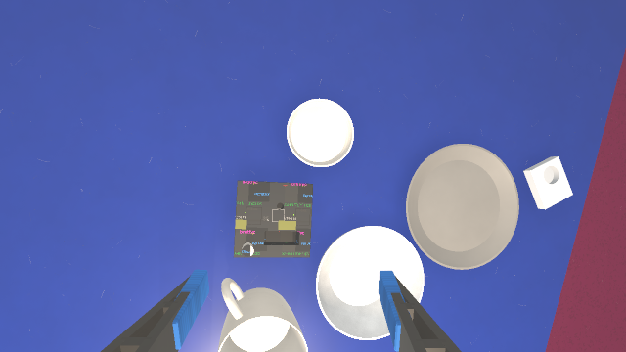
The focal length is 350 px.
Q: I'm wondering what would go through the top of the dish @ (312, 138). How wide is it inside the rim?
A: 0.09 m
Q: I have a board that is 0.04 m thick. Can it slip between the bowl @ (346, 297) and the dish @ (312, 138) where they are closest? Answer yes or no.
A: yes
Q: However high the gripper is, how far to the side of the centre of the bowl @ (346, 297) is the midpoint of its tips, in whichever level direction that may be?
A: 0.17 m
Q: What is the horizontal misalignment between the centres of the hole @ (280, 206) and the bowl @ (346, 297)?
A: 0.16 m
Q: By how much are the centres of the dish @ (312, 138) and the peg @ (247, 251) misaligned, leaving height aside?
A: 0.18 m
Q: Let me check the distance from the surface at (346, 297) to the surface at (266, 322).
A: 0.12 m
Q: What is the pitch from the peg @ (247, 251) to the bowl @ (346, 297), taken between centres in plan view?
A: 0.17 m
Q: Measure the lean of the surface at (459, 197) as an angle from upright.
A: 90 deg
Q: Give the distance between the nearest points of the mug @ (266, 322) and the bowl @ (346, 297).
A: 0.03 m
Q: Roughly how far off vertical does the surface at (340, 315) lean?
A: 34 deg
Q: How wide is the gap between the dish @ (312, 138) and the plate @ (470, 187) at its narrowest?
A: 0.10 m
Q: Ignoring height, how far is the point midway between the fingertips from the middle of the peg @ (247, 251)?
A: 0.04 m
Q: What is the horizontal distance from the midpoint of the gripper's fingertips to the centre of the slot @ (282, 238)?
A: 0.04 m
